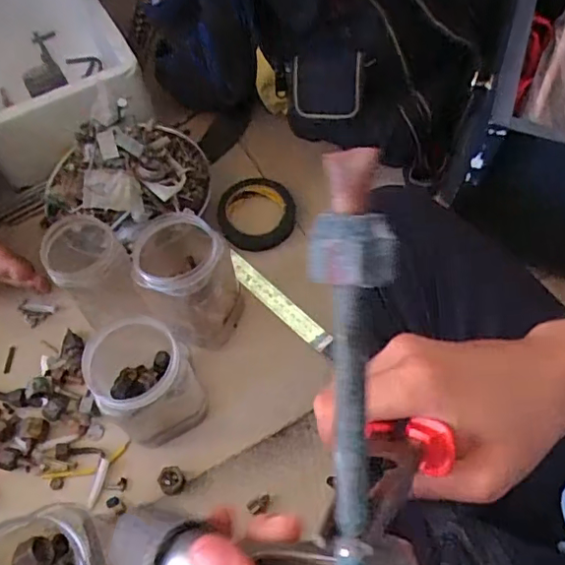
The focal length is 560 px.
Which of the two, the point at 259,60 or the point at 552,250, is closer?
the point at 552,250

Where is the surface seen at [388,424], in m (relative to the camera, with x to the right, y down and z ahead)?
(0.046, 0.062, 0.245)

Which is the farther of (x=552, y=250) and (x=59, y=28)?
(x=59, y=28)

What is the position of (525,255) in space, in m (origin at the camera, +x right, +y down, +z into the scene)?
(0.240, -0.027, 0.553)

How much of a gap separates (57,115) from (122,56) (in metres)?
0.133

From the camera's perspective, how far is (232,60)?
2.605 feet

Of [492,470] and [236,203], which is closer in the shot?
[492,470]

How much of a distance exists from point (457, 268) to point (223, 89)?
1.504 ft

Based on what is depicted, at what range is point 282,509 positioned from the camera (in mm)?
597

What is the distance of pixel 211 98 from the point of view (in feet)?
2.728

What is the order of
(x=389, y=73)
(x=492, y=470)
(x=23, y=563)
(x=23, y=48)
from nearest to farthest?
(x=492, y=470)
(x=23, y=563)
(x=389, y=73)
(x=23, y=48)

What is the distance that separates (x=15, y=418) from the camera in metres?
0.652

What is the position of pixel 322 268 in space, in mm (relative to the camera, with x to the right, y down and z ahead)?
(10, -4, 144)

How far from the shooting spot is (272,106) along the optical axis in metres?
0.823

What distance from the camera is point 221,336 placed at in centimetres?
68.3

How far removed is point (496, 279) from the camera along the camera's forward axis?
0.558 m

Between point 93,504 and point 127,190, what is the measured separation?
35.7cm

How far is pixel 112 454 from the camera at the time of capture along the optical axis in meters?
0.634

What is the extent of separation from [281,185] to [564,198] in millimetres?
365

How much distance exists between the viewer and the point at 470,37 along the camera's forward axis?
712 millimetres

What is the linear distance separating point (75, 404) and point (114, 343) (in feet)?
0.305

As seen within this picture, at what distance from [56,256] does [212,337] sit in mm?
224

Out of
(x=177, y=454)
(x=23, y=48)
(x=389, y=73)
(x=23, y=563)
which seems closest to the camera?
(x=23, y=563)
